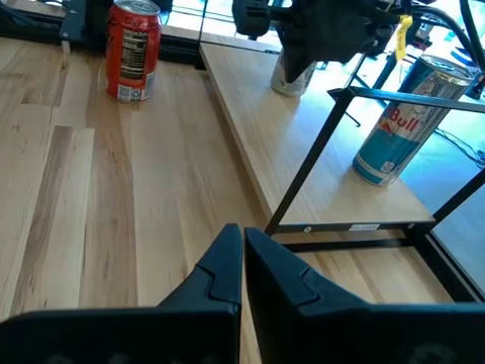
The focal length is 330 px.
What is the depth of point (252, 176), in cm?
34.3
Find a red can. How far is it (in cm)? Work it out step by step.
Position in the image: (134, 21)
Opposite edges: (107, 49), (158, 52)
Size in pixels = √((158 - 107)² + (52 - 49)²) = 51 px
Real size ≈ 6.1 cm
Distance = focal length · real size / size in pixels = 330 · 6.1 / 51 = 39.5 cm
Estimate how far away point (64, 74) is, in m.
0.469
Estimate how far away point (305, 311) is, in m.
0.056
